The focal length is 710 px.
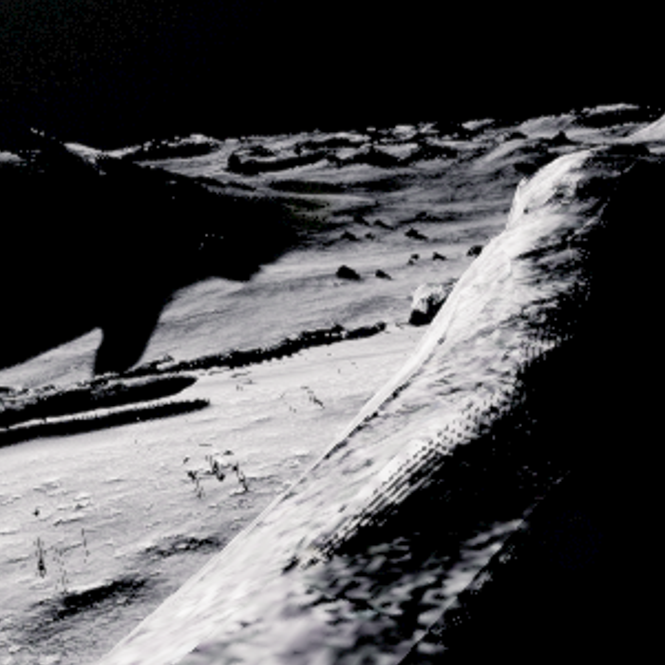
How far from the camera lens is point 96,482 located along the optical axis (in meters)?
3.55

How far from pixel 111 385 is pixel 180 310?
60.5 metres

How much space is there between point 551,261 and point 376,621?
88.6 inches

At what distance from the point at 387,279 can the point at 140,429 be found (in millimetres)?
60488

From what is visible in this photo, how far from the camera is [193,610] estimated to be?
63.3 inches

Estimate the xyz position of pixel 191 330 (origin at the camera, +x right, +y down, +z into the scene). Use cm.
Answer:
(-1069, -13, 5728)

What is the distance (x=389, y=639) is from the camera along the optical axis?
1.35 m

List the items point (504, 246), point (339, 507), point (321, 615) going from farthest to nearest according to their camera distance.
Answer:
point (504, 246) → point (339, 507) → point (321, 615)

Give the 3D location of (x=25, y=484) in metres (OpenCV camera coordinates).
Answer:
(-1.48, 0.75, 3.69)

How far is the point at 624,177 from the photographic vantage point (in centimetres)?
416

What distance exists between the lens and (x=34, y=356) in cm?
5957

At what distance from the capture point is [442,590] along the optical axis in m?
1.46

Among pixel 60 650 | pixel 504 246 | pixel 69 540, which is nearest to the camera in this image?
pixel 60 650

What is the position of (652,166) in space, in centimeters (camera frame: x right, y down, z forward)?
(210, -108, 441)

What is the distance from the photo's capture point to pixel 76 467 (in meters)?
3.94

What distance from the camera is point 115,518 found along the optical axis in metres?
2.99

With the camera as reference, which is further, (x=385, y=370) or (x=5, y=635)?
(x=385, y=370)

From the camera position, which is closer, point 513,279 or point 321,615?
point 321,615

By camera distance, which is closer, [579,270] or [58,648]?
[58,648]

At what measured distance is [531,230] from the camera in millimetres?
3776

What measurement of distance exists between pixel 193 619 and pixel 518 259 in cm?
237

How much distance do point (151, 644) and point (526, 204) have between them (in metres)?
3.69

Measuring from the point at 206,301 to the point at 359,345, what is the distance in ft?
185
